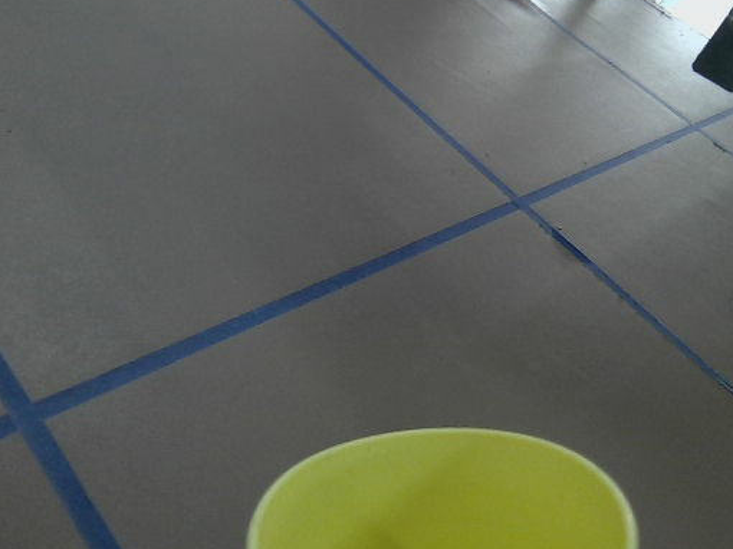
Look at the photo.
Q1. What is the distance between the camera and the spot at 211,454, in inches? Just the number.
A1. 12.3

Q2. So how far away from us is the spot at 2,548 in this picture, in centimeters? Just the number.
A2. 25.8

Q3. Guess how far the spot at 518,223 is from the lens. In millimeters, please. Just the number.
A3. 532

